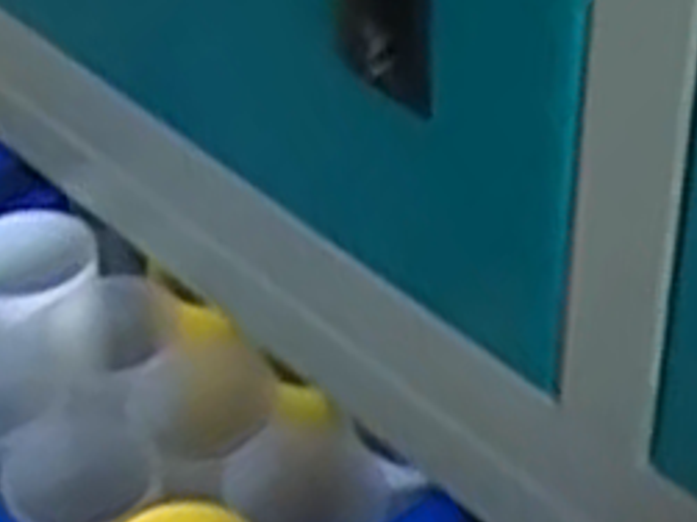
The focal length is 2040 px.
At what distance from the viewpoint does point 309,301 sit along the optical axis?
2.769 ft

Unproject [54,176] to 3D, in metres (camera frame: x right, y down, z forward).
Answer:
(-0.138, -0.040, 0.952)

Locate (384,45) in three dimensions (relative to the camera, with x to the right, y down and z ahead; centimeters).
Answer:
(1.2, -7.1, 67.7)

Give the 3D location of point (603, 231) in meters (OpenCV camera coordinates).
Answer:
(0.078, -0.009, 0.630)

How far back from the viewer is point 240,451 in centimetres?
80.7

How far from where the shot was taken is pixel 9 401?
2.721ft

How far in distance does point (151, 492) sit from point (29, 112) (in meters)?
0.243

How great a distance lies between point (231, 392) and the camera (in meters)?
0.831

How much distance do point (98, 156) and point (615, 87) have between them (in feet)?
1.206

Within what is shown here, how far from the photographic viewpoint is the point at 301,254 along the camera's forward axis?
0.830 metres

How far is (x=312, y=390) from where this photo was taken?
32.13 inches

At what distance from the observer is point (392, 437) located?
2.668 feet

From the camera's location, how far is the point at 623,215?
2.027 ft

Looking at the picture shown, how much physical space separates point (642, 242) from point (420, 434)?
0.206 metres

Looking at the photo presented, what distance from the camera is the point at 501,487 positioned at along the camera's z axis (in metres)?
0.752
